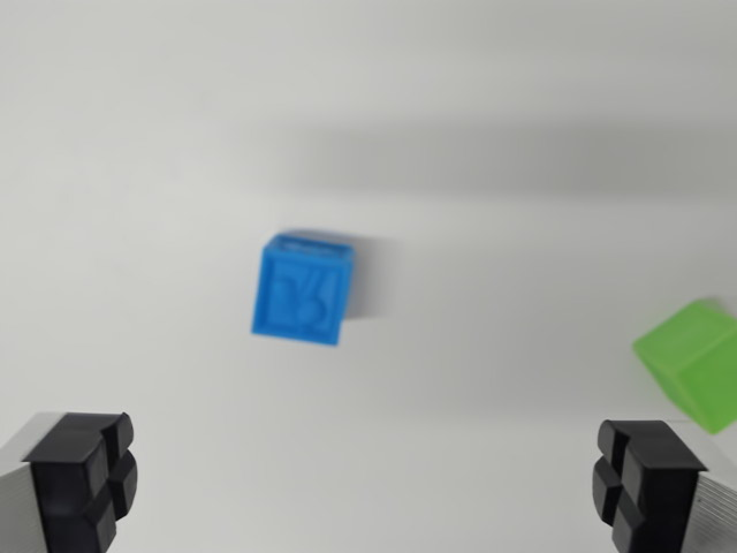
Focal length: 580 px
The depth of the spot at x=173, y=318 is 397 millimeters.
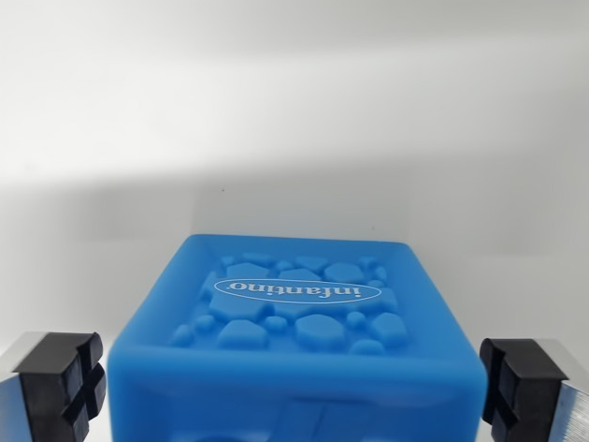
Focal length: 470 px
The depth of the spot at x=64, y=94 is 103 millimeters.
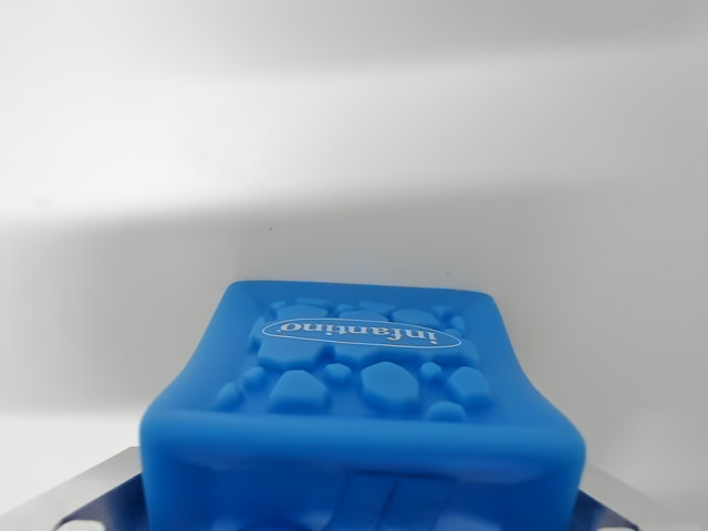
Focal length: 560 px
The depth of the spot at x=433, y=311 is 103 millimeters.
